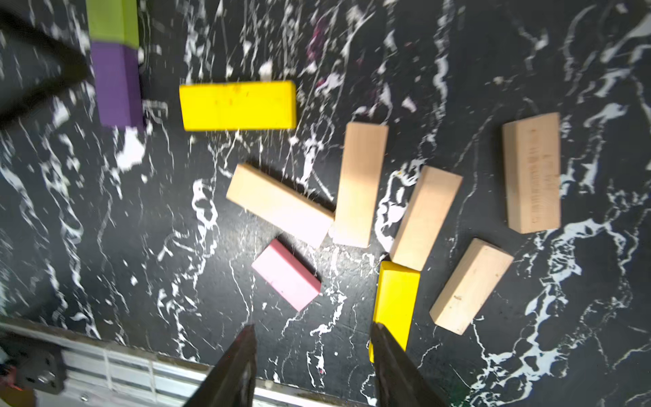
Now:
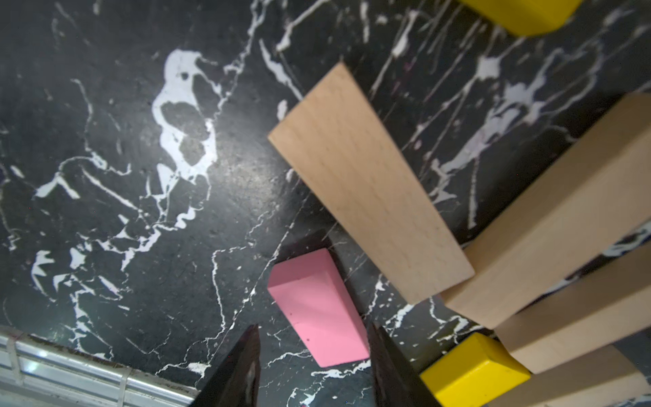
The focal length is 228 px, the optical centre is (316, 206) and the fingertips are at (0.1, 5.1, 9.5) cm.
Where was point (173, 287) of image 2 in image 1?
[218, 291]
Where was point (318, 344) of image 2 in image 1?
[291, 296]
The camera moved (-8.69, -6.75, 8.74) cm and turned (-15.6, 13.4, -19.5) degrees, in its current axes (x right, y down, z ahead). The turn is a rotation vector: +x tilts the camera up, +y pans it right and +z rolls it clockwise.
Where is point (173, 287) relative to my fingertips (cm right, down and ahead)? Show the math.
Match in image 1: (218, 291)
Lens distortion: small
Without the rotation = (218, 291) rotated by (15.6, -13.4, 19.5) degrees = (138, 184)
Shift in y = 184 - 287 = -103 px
Pixels from centre = 184 - 206 = -22 px
Depth = (focal length × move down - pixels from centre × move ahead) / shift = (228 × (-6.75) - (-22) × 8.74) / (-103) = (-1539 - (-192.28)) / (-103) = -1346.72 / (-103) = 13.1 cm
Right of the camera ≈ -8.2 cm
Down from the camera ≈ 4.4 cm
From the fingertips = (right, down, depth) - fingertips = (-8.2, 4.4, 13.1) - (0.1, 5.1, 9.5) = (-8.3, -0.7, 3.6) cm
Is that point where the fingertips would close? no
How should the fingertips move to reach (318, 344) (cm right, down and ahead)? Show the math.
Match in image 1: (291, 296)
Lens distortion: small
Without the rotation = (291, 296) rotated by (15.6, -13.4, 19.5) degrees = (220, 212)
Shift in y = 212 - 344 = -132 px
Pixels from centre = 212 - 206 = 6 px
Depth = (focal length × move down - pixels from centre × move ahead) / shift = (228 × (-6.75) - 6 × 8.74) / (-132) = (-1539 - 52.44) / (-132) = -1591.44 / (-132) = 12.1 cm
Right of the camera ≈ 0.1 cm
Down from the camera ≈ 6.9 cm
From the fingertips = (right, down, depth) - fingertips = (0.1, 6.9, 12.1) - (0.1, 5.1, 9.5) = (0.0, 1.8, 2.6) cm
Is that point where the fingertips would close? no
